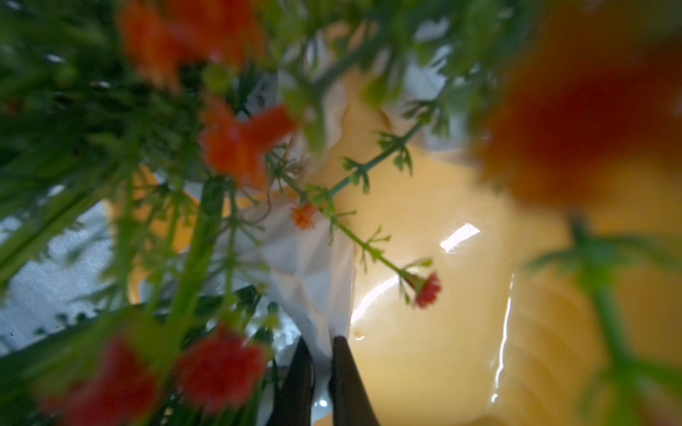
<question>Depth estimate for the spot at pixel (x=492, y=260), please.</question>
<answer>Approximately 16.3 centimetres.</answer>
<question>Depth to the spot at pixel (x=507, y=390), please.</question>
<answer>Approximately 18.2 centimetres.</answer>
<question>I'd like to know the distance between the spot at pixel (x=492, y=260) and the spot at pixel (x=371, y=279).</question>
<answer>Approximately 8.4 centimetres.</answer>
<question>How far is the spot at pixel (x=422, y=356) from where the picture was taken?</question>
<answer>Approximately 19.1 centimetres.</answer>
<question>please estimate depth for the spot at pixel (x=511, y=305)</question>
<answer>Approximately 16.7 centimetres.</answer>
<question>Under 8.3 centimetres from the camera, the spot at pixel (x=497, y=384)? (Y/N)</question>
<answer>N.</answer>
